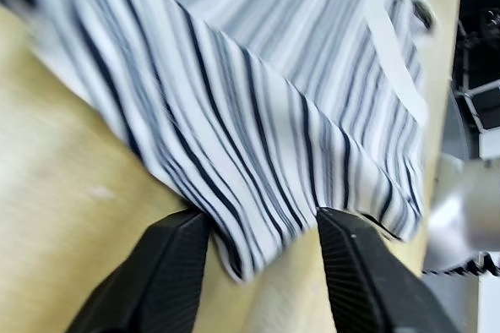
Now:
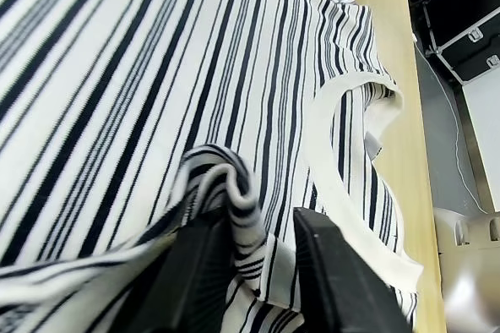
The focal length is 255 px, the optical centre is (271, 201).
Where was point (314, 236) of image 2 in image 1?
on the gripper
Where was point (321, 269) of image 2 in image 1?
on the gripper
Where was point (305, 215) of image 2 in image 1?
on the gripper
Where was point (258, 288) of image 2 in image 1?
moved
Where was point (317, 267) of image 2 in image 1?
on the gripper
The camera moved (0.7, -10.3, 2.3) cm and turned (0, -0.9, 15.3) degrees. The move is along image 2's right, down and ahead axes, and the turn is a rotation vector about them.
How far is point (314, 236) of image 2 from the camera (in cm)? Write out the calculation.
Same point in image 1: it moves with the camera, so can't triangulate
Depth ≈ 7.1 cm
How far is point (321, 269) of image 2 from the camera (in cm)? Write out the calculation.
Same point in image 1: it moves with the camera, so can't triangulate
Depth ≈ 6.2 cm
